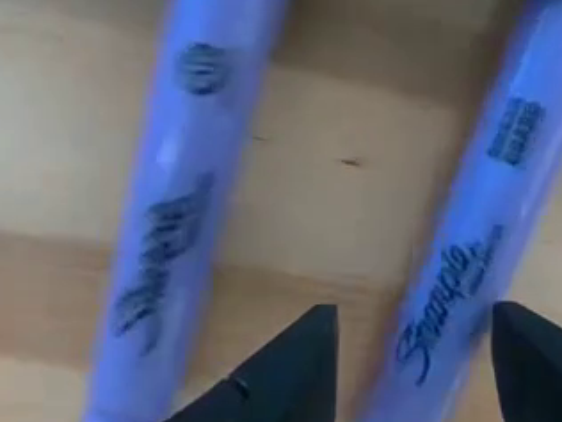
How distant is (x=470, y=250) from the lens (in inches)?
4.05

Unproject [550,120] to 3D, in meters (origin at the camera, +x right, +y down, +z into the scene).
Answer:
(0.048, -0.016, 0.097)

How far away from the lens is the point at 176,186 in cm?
10.4

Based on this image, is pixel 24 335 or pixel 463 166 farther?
pixel 24 335

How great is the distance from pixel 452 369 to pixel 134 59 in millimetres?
85

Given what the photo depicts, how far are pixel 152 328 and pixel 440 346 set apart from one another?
5.4 cm

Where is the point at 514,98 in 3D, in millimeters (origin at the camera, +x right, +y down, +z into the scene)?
(42, -20, 99)

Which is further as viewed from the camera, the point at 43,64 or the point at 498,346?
the point at 43,64

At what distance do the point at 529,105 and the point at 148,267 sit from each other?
7.4 cm

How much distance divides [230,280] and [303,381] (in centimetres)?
5.1

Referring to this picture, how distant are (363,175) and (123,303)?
0.052 meters

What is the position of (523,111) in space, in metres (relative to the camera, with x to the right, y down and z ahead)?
(0.043, -0.018, 0.098)

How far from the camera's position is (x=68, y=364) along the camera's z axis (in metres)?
0.129

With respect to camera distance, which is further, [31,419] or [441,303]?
[31,419]

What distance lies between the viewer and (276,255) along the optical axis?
12.1 cm

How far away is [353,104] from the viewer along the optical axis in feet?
0.373

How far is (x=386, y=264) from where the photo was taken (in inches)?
4.72

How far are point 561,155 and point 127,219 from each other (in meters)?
0.079

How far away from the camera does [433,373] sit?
108mm

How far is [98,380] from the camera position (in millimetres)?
115

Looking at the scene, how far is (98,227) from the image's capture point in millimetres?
122
